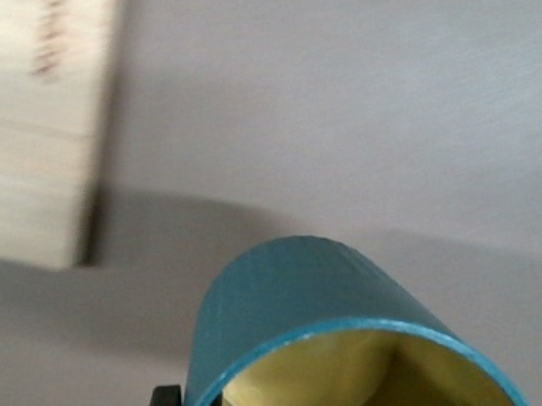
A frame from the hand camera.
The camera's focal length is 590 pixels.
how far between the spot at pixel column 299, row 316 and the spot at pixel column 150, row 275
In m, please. 0.165
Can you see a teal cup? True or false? true
